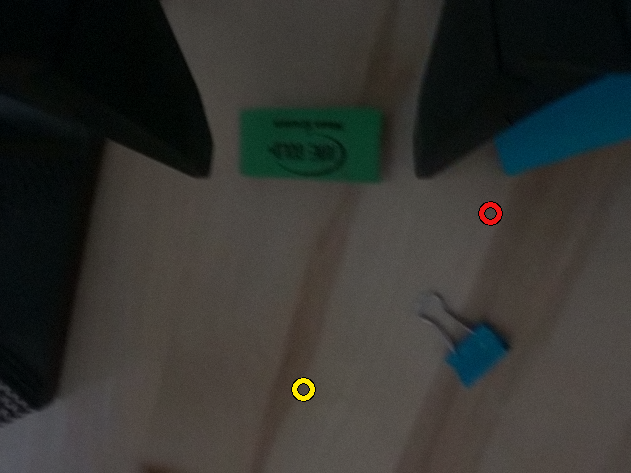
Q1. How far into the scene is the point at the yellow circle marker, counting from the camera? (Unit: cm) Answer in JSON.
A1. {"value_cm": 14.0}

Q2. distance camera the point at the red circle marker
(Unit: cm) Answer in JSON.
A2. {"value_cm": 10.4}

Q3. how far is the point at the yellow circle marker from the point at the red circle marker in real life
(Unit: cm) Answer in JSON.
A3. {"value_cm": 8.2}

